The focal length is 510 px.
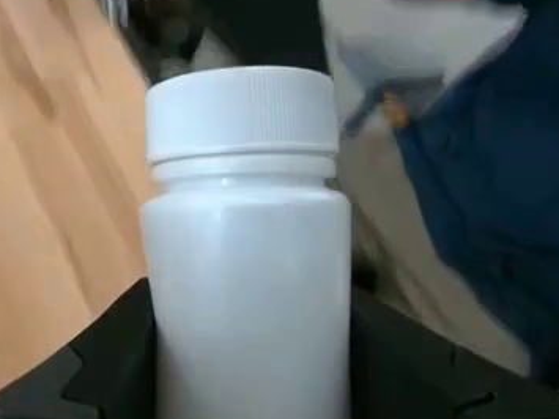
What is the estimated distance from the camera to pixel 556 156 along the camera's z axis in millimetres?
738

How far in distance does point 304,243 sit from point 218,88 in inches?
1.11

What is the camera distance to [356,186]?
31.16 inches

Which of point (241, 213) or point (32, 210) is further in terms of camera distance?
point (32, 210)

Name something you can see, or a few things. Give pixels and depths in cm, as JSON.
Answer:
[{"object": "held pill bottle", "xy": [246, 289], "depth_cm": 7.9}]

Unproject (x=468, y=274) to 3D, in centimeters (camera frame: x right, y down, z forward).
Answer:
(26.2, 9.3, 76.7)

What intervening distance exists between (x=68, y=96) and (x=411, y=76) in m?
0.62

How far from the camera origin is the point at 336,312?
0.09 m

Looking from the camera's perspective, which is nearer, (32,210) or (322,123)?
(322,123)

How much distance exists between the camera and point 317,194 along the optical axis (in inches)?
3.33

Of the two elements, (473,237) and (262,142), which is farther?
(473,237)

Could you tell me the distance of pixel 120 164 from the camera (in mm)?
412

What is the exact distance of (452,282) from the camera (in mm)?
759

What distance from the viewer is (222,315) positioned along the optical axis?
7.9 cm

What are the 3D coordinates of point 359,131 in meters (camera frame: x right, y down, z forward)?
(0.128, -0.128, 0.872)

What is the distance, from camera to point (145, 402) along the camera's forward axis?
82 mm

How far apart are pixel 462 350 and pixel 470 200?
0.74 m

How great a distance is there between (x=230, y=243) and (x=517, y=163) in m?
0.77
